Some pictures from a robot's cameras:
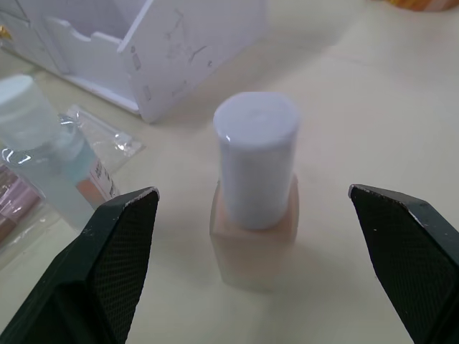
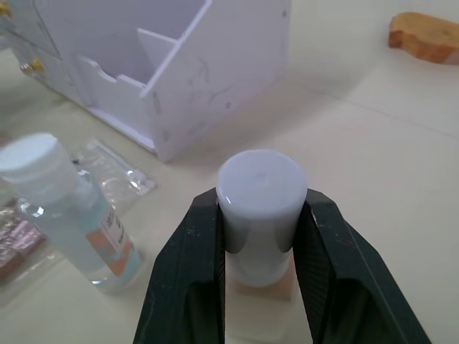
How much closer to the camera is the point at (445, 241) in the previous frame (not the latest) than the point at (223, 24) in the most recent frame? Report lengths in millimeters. 161 millimeters.
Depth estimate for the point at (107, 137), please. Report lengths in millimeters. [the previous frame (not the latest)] Roughly 228 millimeters.
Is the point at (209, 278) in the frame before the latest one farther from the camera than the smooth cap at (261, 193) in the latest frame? Yep.
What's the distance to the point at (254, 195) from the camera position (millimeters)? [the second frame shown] Roughly 76 millimeters.
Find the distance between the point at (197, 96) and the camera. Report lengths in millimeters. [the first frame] Roughly 257 millimeters.
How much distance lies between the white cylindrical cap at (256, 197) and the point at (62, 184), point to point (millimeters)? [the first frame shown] Roughly 90 millimeters.
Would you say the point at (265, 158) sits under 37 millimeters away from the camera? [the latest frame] Nope.
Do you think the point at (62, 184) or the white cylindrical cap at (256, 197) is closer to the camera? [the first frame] The white cylindrical cap at (256, 197).
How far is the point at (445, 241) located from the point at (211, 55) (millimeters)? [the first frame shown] Roughly 249 millimeters.
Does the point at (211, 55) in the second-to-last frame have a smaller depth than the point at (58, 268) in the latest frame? Nope.
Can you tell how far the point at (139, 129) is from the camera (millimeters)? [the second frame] Roughly 242 millimeters.
